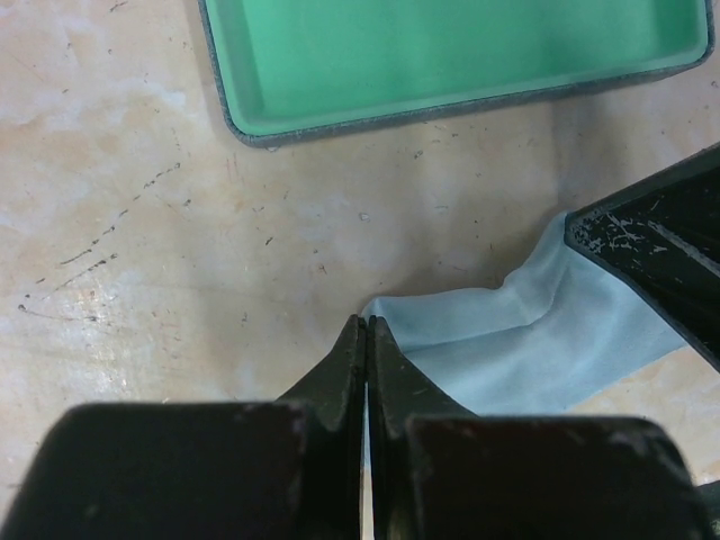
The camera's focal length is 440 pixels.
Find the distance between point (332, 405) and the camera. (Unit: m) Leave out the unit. 0.078
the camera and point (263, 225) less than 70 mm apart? No
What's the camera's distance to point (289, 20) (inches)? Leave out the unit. 5.5
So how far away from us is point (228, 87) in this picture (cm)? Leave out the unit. 12.6
